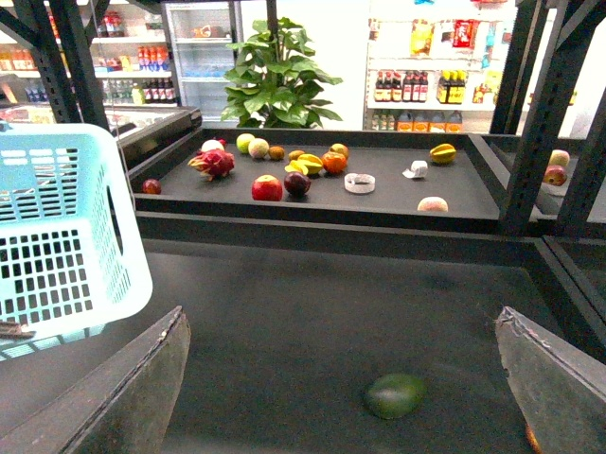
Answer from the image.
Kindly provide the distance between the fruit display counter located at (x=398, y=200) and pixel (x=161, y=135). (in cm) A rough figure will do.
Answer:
87 cm
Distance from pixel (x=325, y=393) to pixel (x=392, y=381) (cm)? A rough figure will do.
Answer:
11 cm
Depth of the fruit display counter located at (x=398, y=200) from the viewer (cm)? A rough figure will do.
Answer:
113 cm
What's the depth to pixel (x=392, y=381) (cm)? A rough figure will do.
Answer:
55 cm
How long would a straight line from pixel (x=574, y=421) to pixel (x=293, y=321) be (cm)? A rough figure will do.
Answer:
66 cm
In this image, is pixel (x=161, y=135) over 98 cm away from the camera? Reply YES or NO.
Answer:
YES
